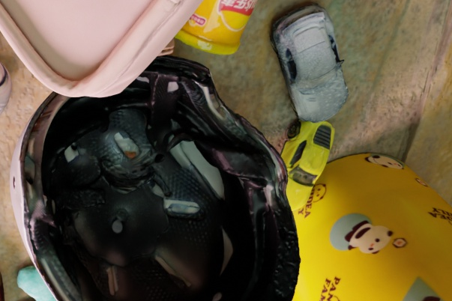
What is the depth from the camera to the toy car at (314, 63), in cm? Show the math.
Opposite edges: (293, 9), (330, 118)
Real size across the view ≈ 10.7 cm
Size in pixels = √((330 − 293)² + (118 − 9)²) = 115 px
Focal length ≈ 690 px
Distance = focal length × real size / size in pixels = 690 × 10.7 / 115 = 64.2 cm
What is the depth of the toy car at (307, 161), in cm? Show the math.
Opposite edges: (327, 121), (291, 209)
Real size across the view ≈ 9.7 cm
Size in pixels = √((327 − 291)² + (209 − 121)²) = 95 px
Distance = focal length × real size / size in pixels = 690 × 9.7 / 95 = 70.5 cm
